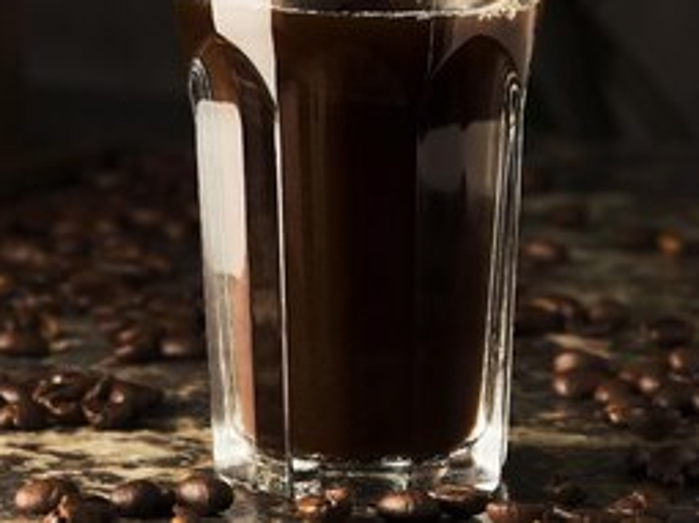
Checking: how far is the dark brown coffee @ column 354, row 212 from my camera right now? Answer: approx. 92.2cm
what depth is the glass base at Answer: approx. 92.2cm
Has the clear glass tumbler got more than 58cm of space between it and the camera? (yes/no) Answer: yes
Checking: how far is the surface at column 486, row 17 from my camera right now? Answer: approx. 92.8cm
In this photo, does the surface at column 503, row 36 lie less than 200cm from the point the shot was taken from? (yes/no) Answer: yes
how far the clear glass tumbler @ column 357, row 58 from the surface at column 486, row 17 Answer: approx. 2.7cm
